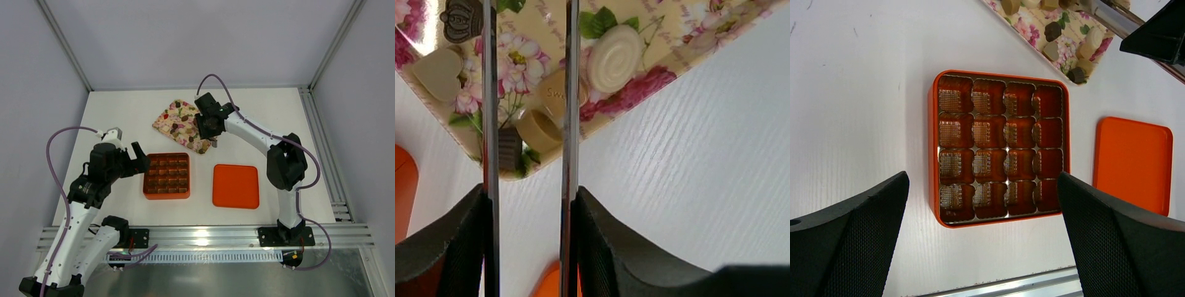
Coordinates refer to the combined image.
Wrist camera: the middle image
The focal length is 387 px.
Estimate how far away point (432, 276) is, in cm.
6.3
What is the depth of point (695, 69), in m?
0.217
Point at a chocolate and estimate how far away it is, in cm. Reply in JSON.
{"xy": [615, 63], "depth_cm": 20.5}
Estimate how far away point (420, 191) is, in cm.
25.9
